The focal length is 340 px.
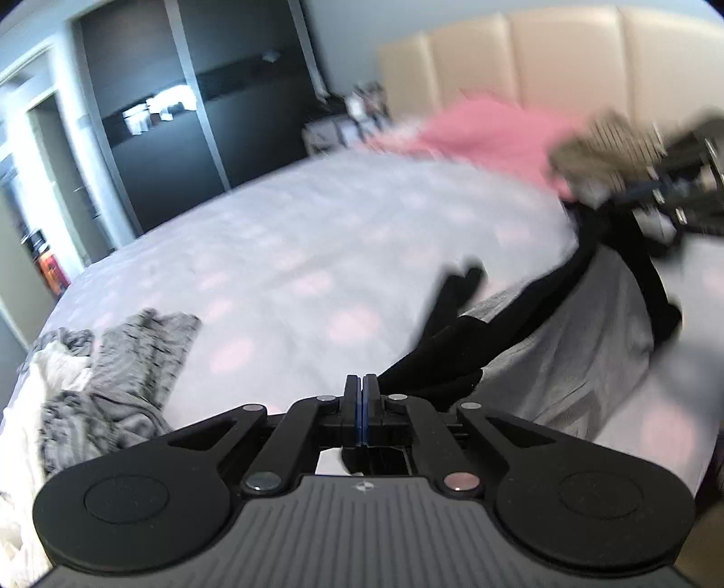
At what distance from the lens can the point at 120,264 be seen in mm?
1053

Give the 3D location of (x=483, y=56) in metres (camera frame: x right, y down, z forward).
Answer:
(0.483, -0.982, 1.026)

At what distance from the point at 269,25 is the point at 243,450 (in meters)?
2.81

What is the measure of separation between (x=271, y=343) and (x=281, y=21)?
263.7 cm

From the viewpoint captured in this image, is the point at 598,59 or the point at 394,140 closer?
the point at 598,59

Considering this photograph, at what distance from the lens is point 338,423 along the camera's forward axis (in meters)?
0.10

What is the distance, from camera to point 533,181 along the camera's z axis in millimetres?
735

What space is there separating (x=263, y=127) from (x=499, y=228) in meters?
2.21

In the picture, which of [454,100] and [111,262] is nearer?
[111,262]

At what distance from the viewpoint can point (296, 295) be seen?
0.54 meters

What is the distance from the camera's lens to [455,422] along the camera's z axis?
91mm

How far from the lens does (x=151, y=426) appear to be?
12.02 inches

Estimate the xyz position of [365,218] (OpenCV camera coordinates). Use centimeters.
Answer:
(0.5, -18.7, 74.6)

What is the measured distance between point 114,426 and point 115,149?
2379mm

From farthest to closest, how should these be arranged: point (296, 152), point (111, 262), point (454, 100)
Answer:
point (296, 152)
point (454, 100)
point (111, 262)

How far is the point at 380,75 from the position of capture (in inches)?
69.26

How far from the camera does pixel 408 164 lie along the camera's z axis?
3.509 ft

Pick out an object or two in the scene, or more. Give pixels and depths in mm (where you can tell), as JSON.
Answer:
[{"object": "grey-and-black garment", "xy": [565, 334]}, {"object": "wide bed", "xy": [317, 253], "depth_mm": 660}]
